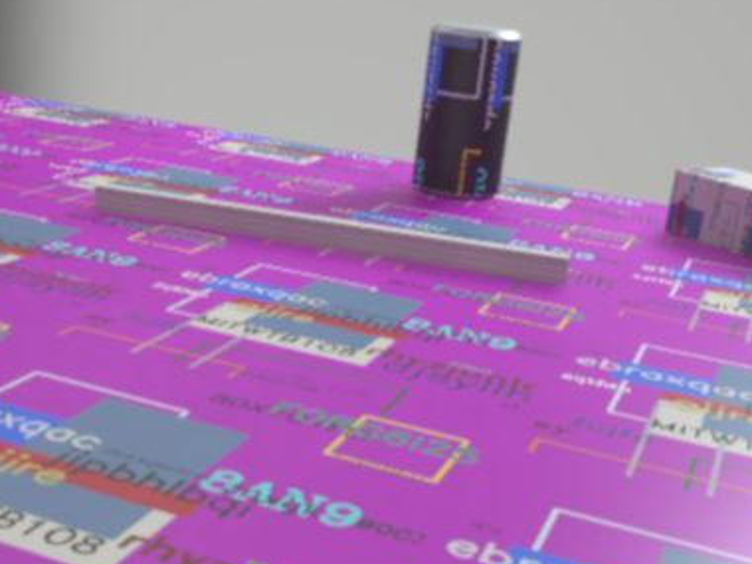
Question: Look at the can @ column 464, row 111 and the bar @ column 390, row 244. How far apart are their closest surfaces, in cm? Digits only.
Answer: 18.3

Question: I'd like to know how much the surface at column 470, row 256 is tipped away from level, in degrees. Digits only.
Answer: 90

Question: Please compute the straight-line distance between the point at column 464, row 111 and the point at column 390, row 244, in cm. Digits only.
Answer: 20.1

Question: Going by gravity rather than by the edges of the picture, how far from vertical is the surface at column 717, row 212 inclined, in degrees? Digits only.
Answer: 0

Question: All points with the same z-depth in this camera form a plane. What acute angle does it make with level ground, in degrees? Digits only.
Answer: 74

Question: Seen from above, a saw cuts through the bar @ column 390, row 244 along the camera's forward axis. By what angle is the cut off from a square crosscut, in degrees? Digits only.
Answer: 12

